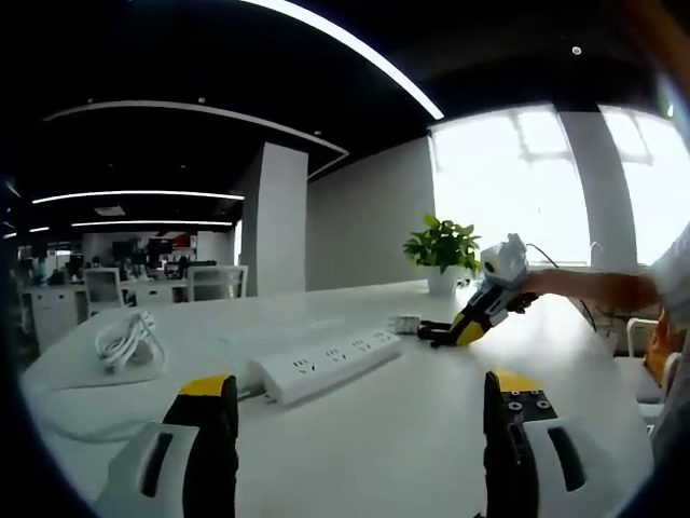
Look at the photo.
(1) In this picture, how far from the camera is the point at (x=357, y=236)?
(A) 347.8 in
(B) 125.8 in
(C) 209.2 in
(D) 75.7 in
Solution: B
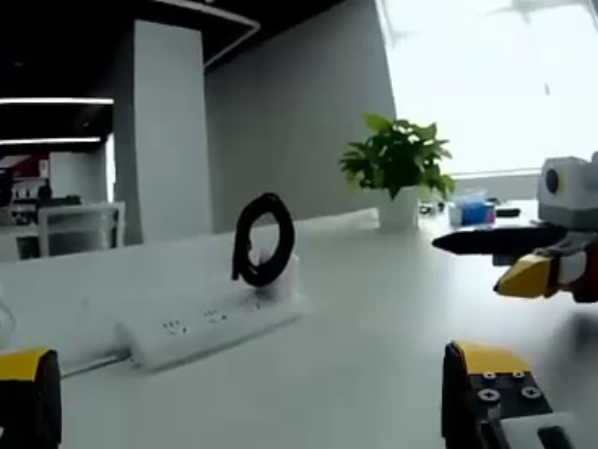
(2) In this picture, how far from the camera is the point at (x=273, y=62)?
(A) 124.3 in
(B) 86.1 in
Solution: A
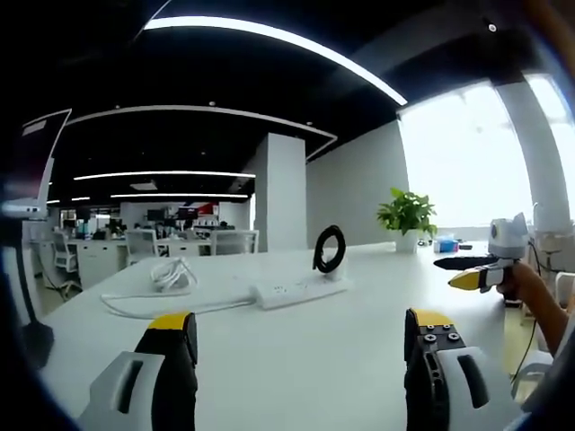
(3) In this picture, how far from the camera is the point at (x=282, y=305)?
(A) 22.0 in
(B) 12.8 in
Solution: B
